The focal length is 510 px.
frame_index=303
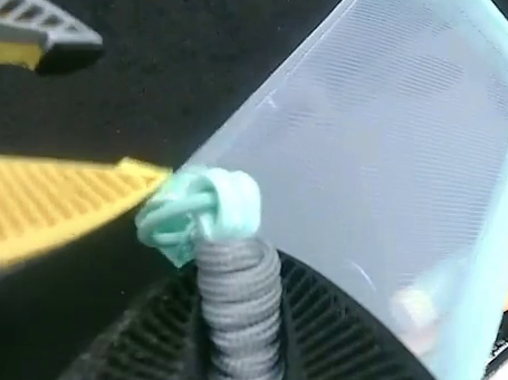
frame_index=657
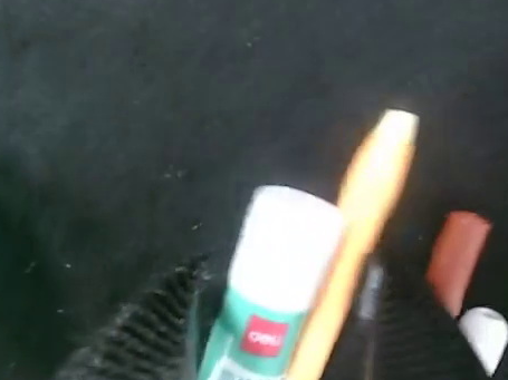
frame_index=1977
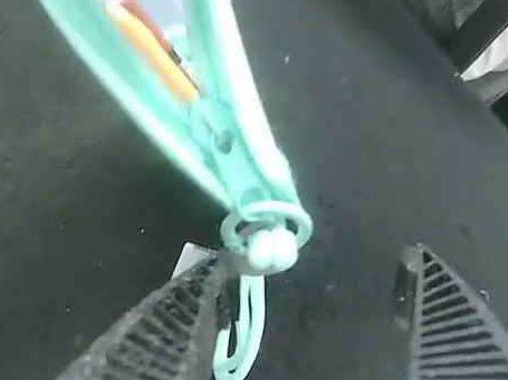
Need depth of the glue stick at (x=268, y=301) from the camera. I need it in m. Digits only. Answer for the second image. 0.112
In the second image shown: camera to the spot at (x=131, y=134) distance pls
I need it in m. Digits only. 0.116
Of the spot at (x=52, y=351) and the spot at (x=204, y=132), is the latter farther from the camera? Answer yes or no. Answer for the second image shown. no
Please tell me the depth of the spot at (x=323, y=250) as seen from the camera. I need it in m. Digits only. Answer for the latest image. 0.305
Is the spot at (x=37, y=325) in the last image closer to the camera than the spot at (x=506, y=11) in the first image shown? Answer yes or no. yes
